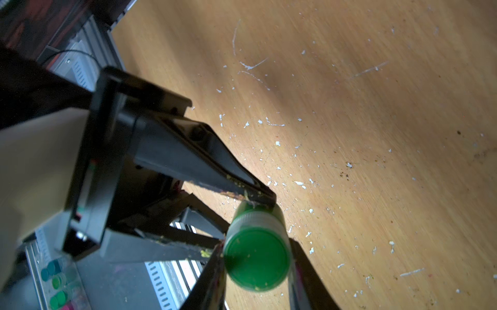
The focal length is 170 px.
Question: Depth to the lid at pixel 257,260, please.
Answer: 78 mm.

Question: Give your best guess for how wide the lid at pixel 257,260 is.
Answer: 29 mm.

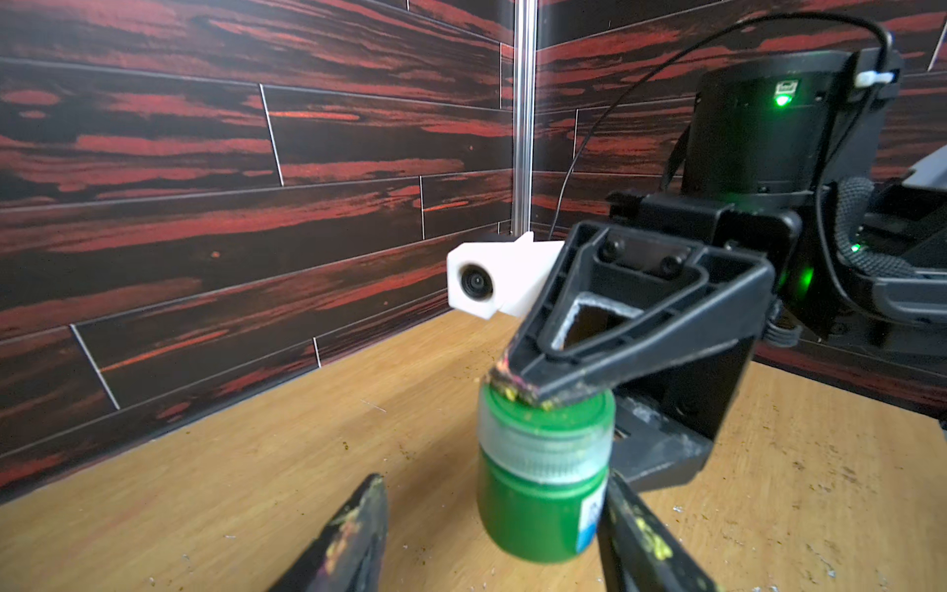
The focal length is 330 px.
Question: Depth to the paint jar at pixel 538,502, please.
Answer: 78 mm.

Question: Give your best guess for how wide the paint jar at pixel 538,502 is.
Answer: 32 mm.

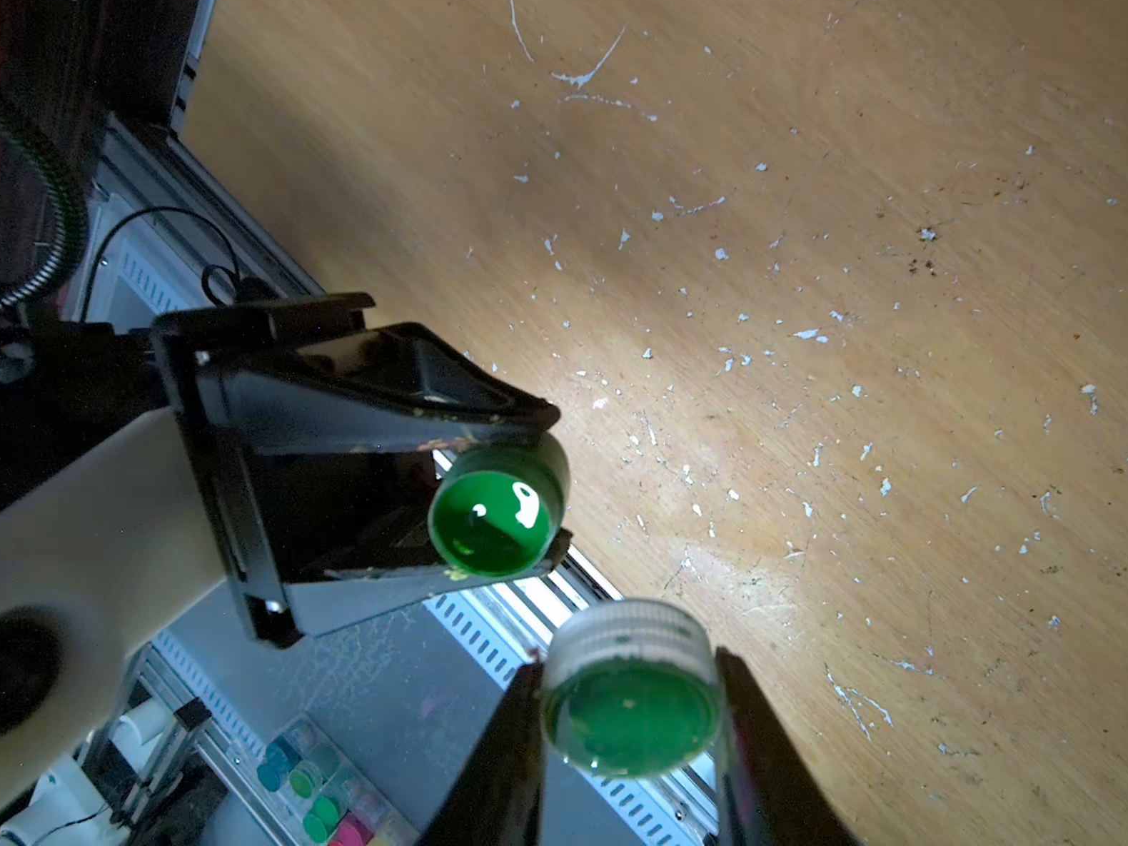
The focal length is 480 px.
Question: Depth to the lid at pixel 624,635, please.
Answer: 78 mm.

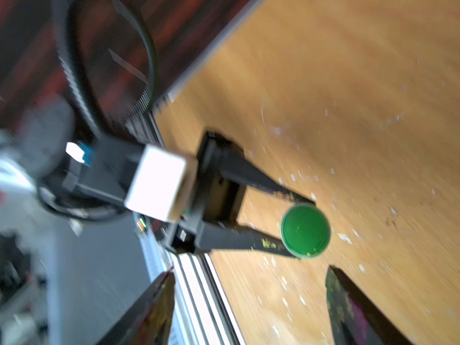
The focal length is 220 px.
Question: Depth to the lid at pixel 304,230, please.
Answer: 141 mm.

